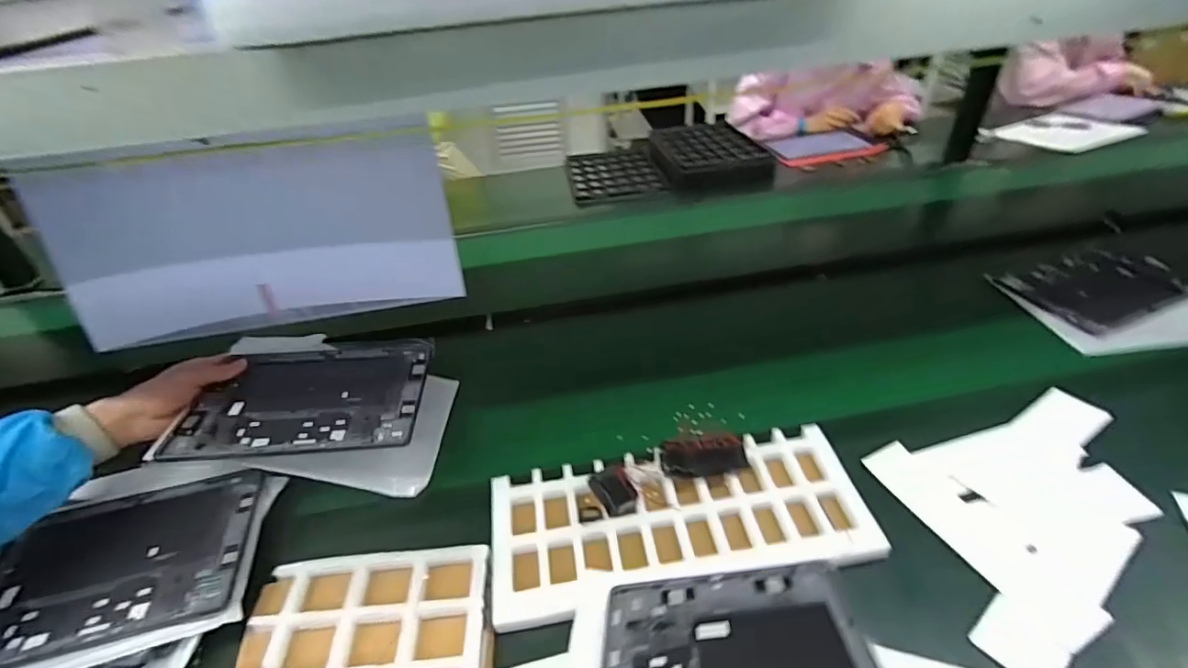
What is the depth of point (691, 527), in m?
0.524
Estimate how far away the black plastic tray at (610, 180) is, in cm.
135.2
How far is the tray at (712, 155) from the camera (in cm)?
134.8
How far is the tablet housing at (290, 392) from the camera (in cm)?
62.3
